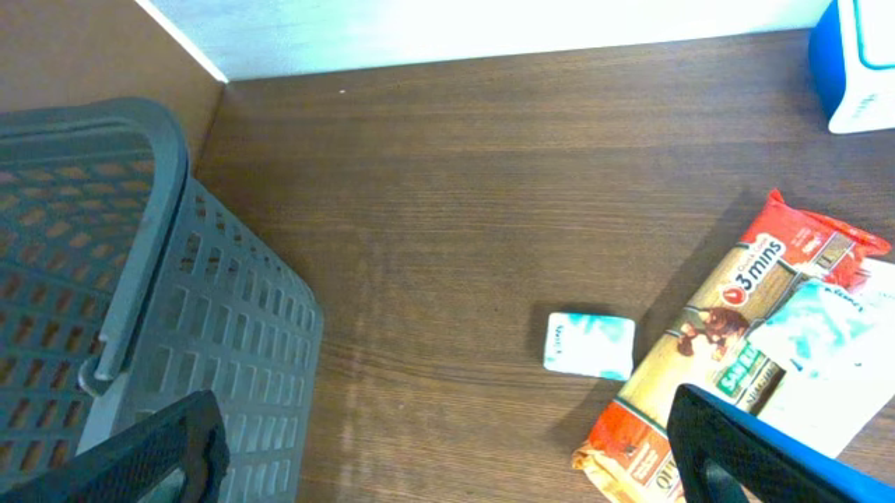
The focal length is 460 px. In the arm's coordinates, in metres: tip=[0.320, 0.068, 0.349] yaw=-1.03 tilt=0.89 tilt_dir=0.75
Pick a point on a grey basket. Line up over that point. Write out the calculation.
Grey basket: pixel (127, 281)
Going straight down, the gripper lands at: (540, 441)
Error right in the image ≈ -0.190 m
Error up in the image ≈ 0.070 m
Image right, in the arm's axes = (cos(yaw), sin(yaw)) = (cos(-1.03), sin(-1.03)) = (0.515, -0.857)
Image up, in the arm's axes = (-sin(yaw), cos(yaw)) = (0.857, 0.515)
Move = error right × image right + error up × image up = -0.190 × (0.515, -0.857) + 0.070 × (0.857, 0.515) = (-0.038, 0.199) m
Target = tip + move = (0.320, 0.068) + (-0.038, 0.199) = (0.282, 0.267) m
Length of the move = √((-0.038)² + 0.199²) = 0.203 m
Lined up already (within 0.02 m)? 0.203 ≥ 0.02, so no
